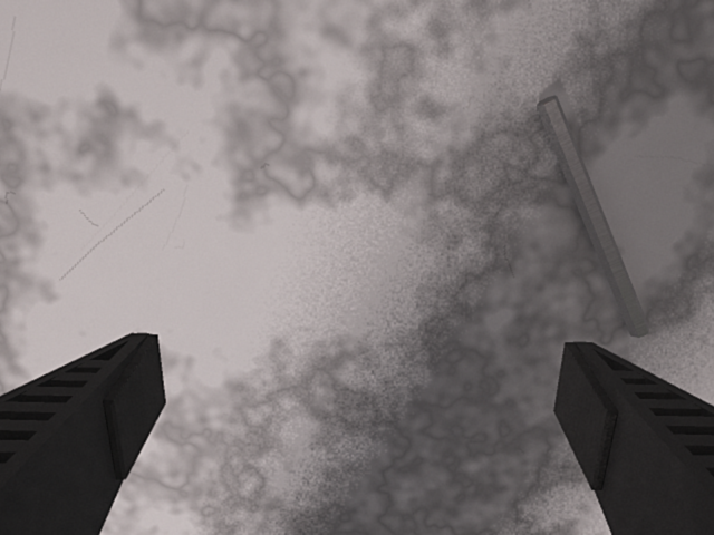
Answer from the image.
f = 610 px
Work out how far the spot at pixel (x=65, y=349) is from the camera's viewpoint. -> 189 millimetres.
need distance the spot at pixel (x=269, y=428) to the spot at pixel (x=351, y=89) -> 110 millimetres.
Give an estimate of the distance between the spot at pixel (x=186, y=107) and the spot at pixel (x=65, y=349). -> 85 millimetres.
Straight-line distance, the spot at pixel (x=684, y=76) to the spot at pixel (x=365, y=352)? -> 119 millimetres.
How far does the spot at pixel (x=95, y=70) lie from the point of view of this shot? -> 162 millimetres.
depth of the spot at pixel (x=684, y=76) -> 164 millimetres.
